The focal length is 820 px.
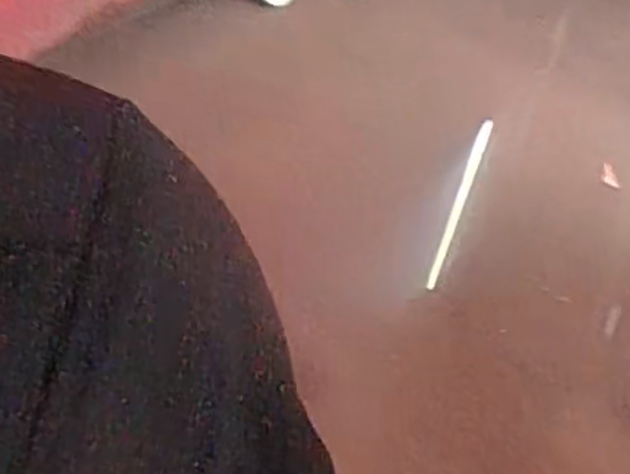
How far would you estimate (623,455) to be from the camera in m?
1.009

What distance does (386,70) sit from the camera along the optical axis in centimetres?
158.0

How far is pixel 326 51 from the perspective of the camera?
150.6 centimetres

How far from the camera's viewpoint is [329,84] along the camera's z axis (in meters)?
1.561

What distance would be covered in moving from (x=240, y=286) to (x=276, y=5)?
48.12 inches

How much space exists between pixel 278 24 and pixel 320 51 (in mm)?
98

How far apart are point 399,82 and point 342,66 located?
147mm

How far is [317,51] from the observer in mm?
1495

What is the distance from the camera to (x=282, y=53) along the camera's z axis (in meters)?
1.501

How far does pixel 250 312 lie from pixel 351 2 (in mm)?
1275

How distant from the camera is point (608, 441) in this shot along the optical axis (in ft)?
3.357

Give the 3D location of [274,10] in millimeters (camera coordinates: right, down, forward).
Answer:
(-71, -393, 1424)

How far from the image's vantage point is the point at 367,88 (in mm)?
1591

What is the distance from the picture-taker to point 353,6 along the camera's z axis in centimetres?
146.9

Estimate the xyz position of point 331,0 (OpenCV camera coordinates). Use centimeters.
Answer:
(2.9, -42.5, 146.5)

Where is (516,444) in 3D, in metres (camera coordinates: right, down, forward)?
(0.253, 0.259, 1.026)

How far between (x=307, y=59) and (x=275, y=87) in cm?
8.2
